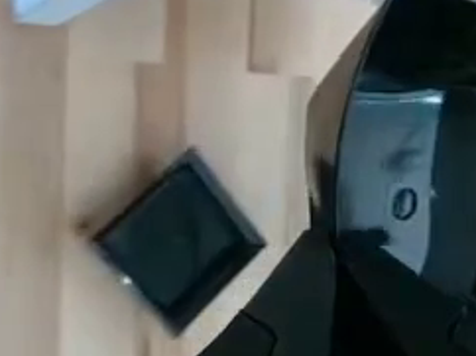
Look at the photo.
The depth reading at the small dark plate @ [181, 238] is 29.8 cm.
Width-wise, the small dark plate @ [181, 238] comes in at 5.9 cm.
